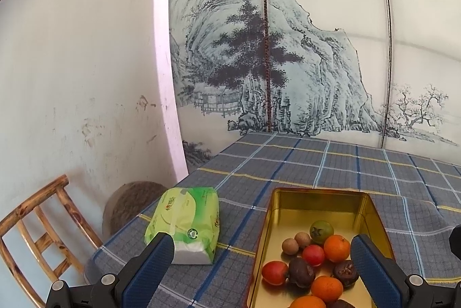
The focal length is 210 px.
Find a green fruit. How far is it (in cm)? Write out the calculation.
Pixel: (320, 230)
Opposite edges: (312, 239), (329, 223)
Size in pixels = sqrt((329 - 312)^2 + (239 - 223)^2) = 23 px
Actual size: about 3.5 cm
Distance = focal length * actual size / size in pixels = 210 * 3.5 / 23 = 32.0 cm
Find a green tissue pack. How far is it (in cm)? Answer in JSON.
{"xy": [185, 213], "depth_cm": 28.5}
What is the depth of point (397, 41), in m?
0.561
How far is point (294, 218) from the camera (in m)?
0.366
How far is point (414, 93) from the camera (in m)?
0.627
